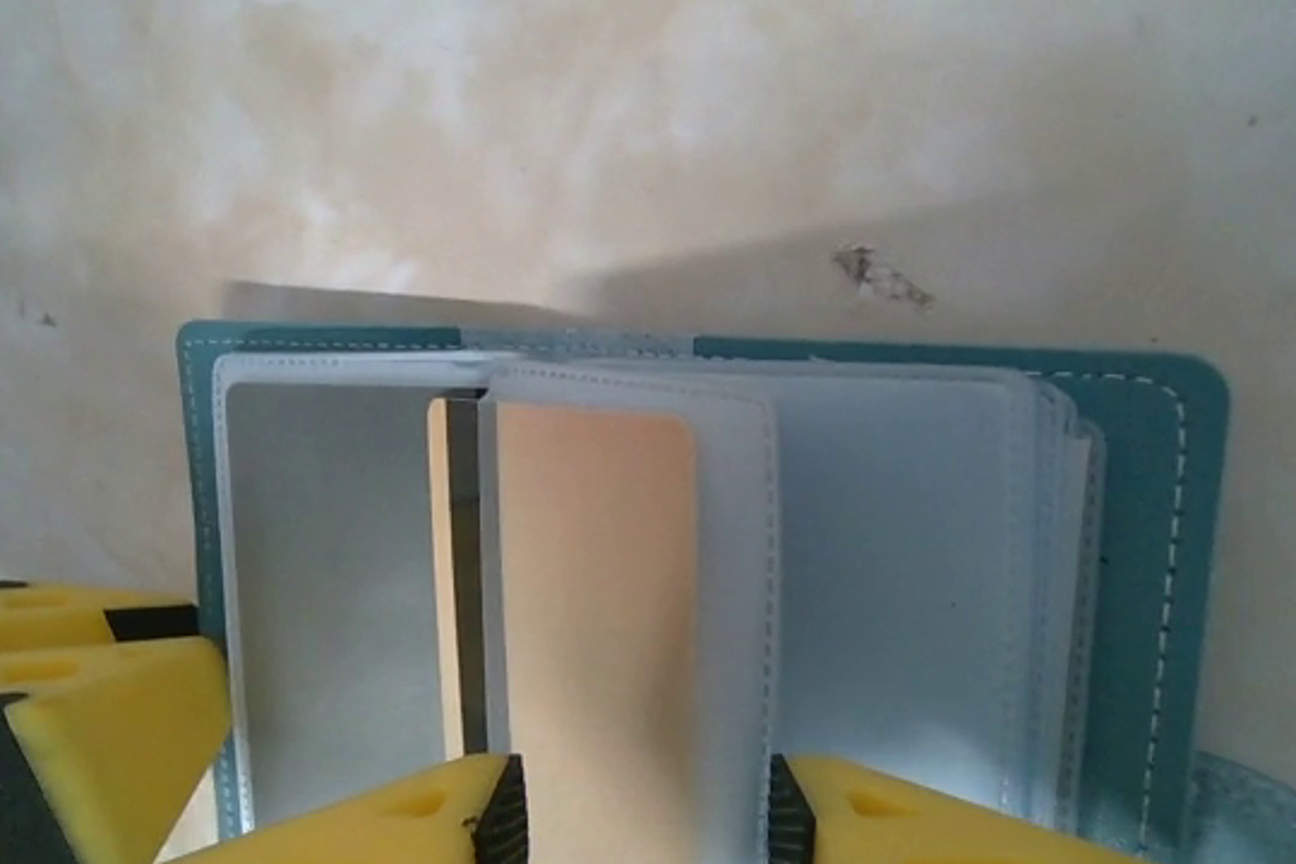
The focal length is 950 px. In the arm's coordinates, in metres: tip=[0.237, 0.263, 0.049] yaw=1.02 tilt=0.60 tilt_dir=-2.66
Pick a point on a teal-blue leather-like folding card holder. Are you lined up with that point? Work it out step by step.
Teal-blue leather-like folding card holder: pixel (1126, 579)
Going straight down, the gripper lands at: (694, 761)
Error right in the picture: about 0.039 m
Error up in the picture: about 0.019 m
Picture right, in the arm's axes = (cos(yaw), sin(yaw)) = (cos(1.02), sin(1.02)) = (0.523, 0.852)
Picture up, in the arm's axes = (-sin(yaw), cos(yaw)) = (-0.852, 0.523)
Move = error right * picture right + error up * picture up = 0.039 * (0.523, 0.852) + 0.019 * (-0.852, 0.523) = (0.004, 0.043) m
Target = tip + move = (0.237, 0.263) + (0.004, 0.043) = (0.241, 0.306) m
Distance to move = sqrt(0.004^2 + 0.043^2) = 0.043 m
Lined up (within 0.02 m)? 0.043 >= 0.02, so no
